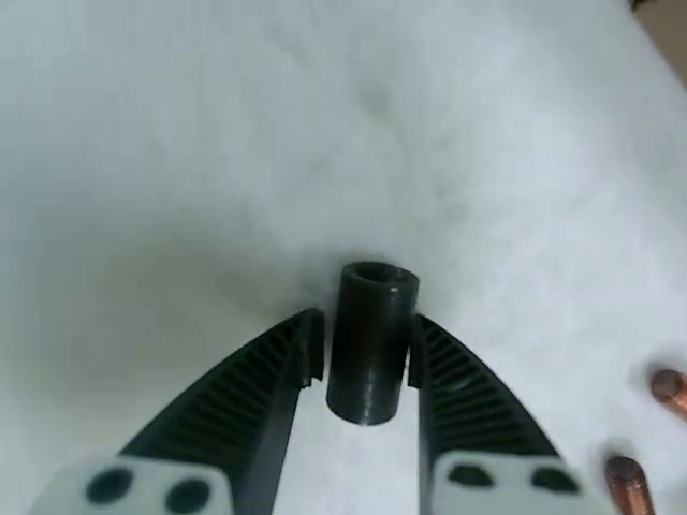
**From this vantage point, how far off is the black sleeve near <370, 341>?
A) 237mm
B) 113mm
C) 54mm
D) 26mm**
B) 113mm

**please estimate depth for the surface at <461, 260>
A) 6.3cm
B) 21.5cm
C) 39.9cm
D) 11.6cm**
D) 11.6cm

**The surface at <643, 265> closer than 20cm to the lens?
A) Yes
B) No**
A) Yes

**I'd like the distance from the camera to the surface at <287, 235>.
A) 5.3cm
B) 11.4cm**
B) 11.4cm

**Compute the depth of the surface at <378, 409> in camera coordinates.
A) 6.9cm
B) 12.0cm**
B) 12.0cm

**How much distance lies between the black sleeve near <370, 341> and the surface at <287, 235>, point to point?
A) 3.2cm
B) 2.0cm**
A) 3.2cm

